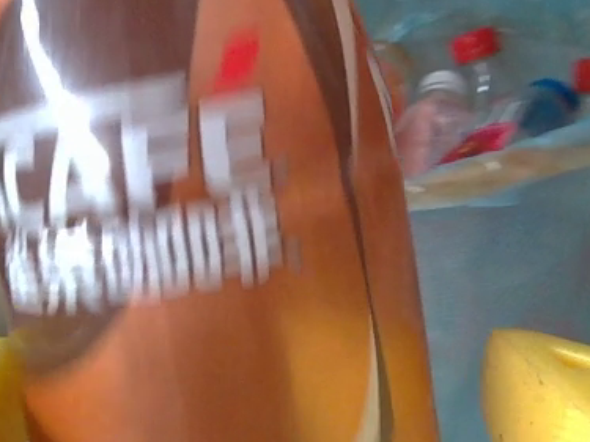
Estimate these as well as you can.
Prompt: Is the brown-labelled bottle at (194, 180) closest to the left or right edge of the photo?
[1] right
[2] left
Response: [2] left

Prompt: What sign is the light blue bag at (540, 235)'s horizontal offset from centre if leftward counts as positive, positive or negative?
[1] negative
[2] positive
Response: [1] negative

